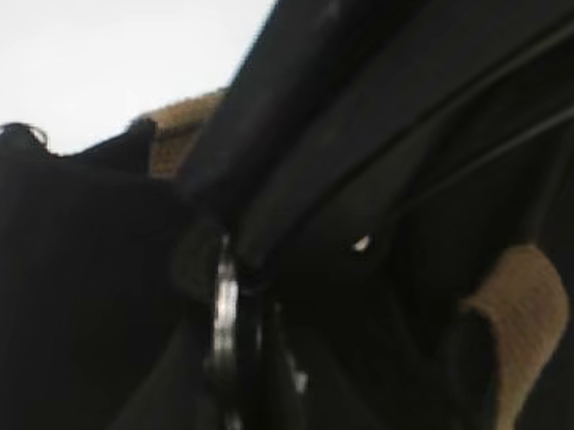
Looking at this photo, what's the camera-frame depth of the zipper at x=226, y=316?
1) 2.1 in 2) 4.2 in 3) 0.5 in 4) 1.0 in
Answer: 2) 4.2 in
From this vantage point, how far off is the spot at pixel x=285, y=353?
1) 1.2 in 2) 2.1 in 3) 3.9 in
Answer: 3) 3.9 in
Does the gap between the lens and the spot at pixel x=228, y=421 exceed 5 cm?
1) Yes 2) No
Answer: 1) Yes
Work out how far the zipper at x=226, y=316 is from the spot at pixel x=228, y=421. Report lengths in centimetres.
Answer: 1.9 cm
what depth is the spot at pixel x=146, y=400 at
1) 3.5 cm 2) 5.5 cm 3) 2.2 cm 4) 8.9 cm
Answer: 4) 8.9 cm
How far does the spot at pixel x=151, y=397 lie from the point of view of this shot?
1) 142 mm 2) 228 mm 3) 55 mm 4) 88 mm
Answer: 4) 88 mm
